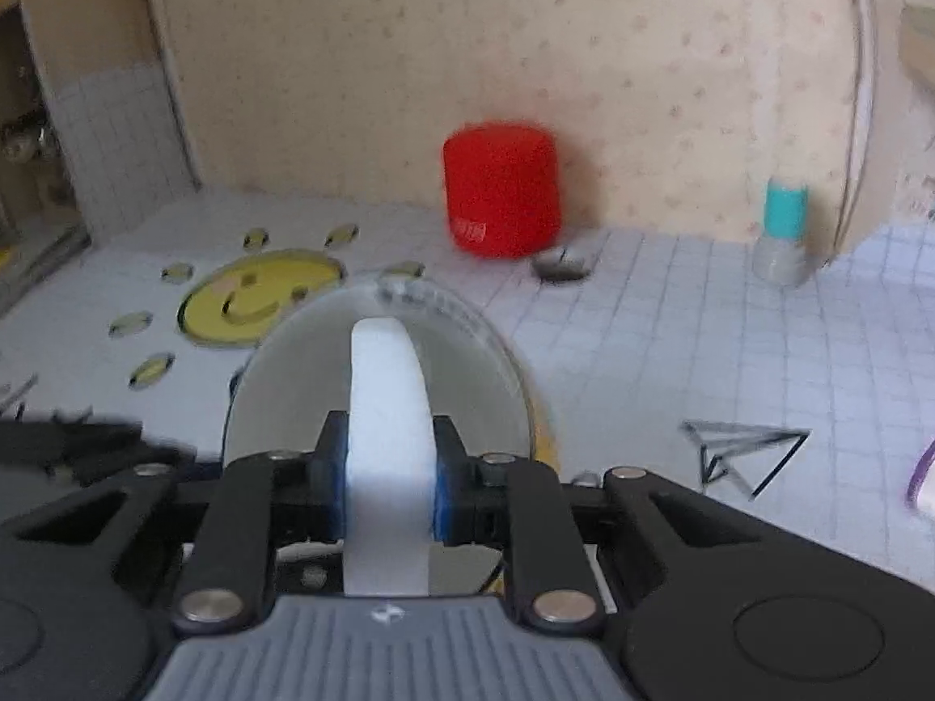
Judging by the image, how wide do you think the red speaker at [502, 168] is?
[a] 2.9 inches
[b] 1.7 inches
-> [a] 2.9 inches
